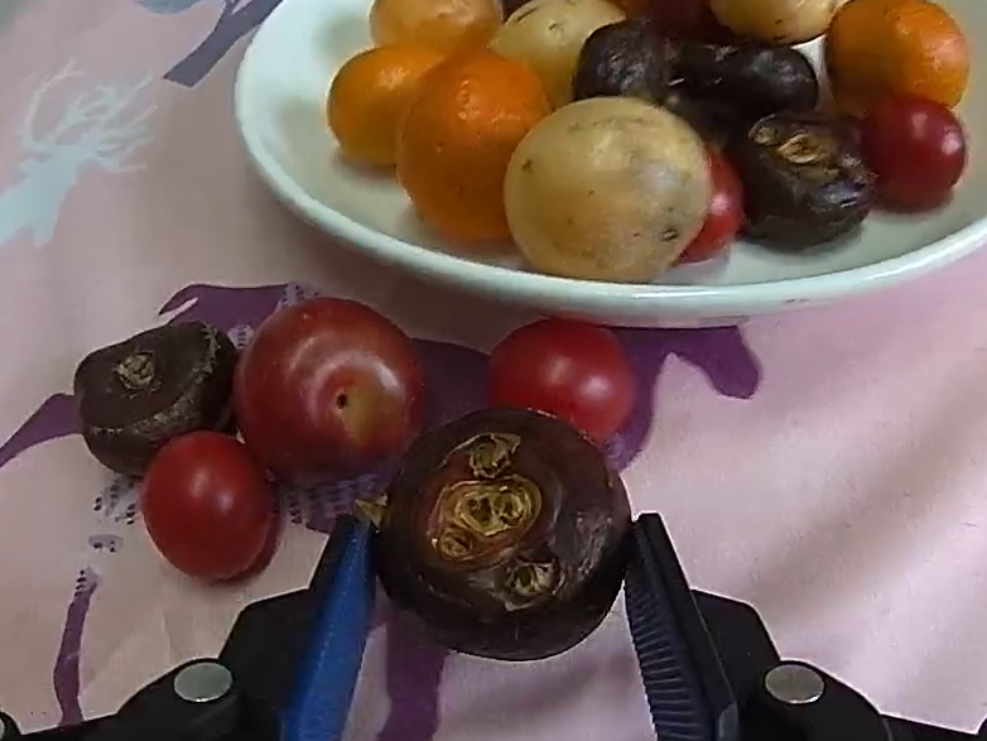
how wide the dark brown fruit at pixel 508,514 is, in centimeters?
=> roughly 3.7 cm
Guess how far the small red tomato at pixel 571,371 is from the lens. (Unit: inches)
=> roughly 6.1 in
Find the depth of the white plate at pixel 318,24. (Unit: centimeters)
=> roughly 25.9 cm
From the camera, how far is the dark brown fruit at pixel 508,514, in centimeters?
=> roughly 11.5 cm
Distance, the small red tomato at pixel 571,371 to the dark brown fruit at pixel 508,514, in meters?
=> roughly 0.047 m
